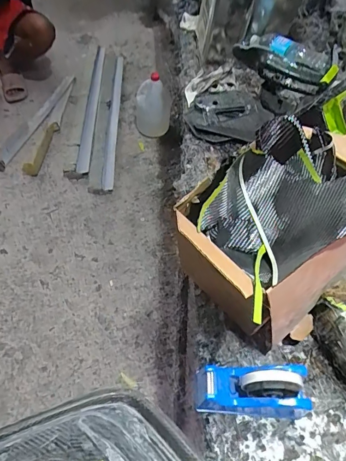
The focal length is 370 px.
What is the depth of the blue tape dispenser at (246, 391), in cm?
53.1
